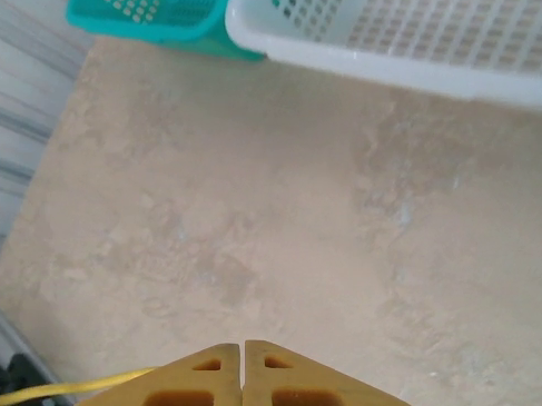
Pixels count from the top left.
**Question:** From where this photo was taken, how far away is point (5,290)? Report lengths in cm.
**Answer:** 59 centimetres

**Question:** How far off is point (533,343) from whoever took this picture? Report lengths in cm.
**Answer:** 27 centimetres

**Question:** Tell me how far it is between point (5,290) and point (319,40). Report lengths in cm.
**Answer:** 54 centimetres

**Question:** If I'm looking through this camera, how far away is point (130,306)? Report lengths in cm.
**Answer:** 46 centimetres

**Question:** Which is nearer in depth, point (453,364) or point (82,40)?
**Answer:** point (453,364)

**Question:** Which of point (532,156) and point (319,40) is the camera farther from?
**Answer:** point (319,40)

